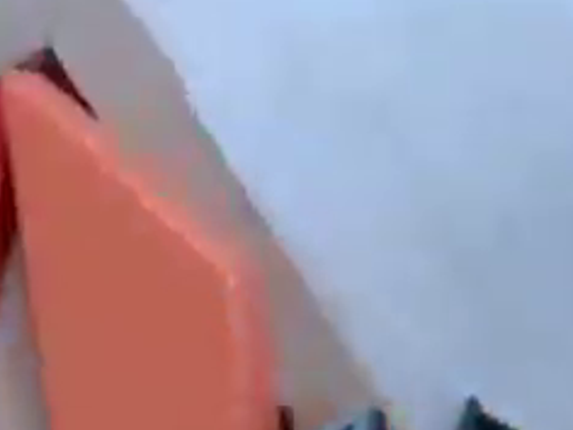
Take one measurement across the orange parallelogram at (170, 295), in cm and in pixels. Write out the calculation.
Physical span: about 2.7 cm
Opposite edges: (29, 316), (262, 282)
Span in pixels = sqrt((262 - 29)^2 + (316 - 282)^2) = 235 px
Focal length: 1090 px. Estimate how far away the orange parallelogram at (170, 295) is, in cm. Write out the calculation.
Distance = focal length * physical span / span in pixels = 1090 * 2.7 / 235 = 12.5 cm
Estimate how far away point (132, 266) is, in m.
0.126
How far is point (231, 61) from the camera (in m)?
0.136
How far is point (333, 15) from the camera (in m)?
0.137
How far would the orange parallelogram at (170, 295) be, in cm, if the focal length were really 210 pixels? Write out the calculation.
Distance = focal length * physical span / span in pixels = 210 * 2.7 / 235 = 2.4 cm
